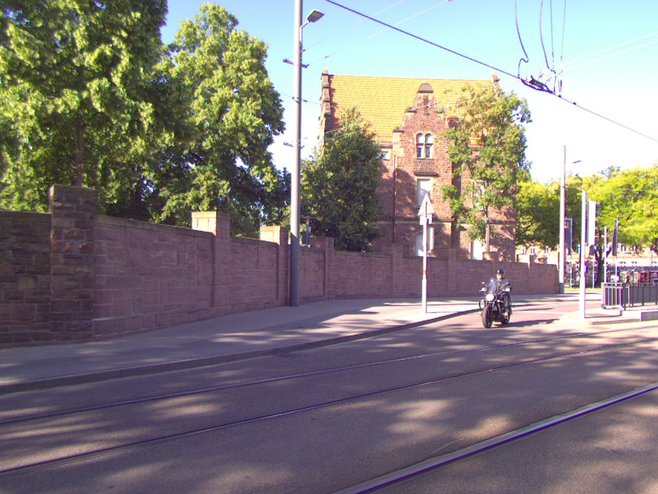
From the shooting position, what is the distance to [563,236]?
4447 centimetres

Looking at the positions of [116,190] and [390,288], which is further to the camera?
[116,190]

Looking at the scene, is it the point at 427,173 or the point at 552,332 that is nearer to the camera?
the point at 552,332

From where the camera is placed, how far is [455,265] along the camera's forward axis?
28.8m

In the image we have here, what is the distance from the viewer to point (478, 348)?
9.89 metres

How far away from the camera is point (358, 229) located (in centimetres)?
2573

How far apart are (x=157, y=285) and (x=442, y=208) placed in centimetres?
3681

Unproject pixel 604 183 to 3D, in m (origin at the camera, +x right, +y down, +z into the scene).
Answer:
(29.48, -6.51, 54.41)

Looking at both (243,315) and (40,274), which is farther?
(243,315)

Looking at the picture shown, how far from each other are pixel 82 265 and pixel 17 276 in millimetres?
1066

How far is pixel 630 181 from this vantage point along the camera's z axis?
2011 inches

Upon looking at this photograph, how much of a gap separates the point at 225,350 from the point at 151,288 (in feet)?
10.7

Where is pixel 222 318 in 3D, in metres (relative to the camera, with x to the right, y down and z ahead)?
(-2.66, 1.71, 11.93)

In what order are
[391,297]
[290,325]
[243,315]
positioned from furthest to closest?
[391,297], [243,315], [290,325]

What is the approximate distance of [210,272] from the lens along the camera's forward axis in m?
12.6

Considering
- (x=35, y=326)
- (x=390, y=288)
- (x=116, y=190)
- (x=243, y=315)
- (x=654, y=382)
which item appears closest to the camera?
(x=654, y=382)

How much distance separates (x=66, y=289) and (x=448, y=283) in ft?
74.5

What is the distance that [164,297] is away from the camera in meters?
10.9

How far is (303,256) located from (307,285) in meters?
1.26

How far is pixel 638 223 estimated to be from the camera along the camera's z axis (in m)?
48.4

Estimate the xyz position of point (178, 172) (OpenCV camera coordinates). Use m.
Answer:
(-12.20, -5.81, 38.98)

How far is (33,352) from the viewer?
24.0 ft

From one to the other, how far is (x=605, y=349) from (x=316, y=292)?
12.0 metres
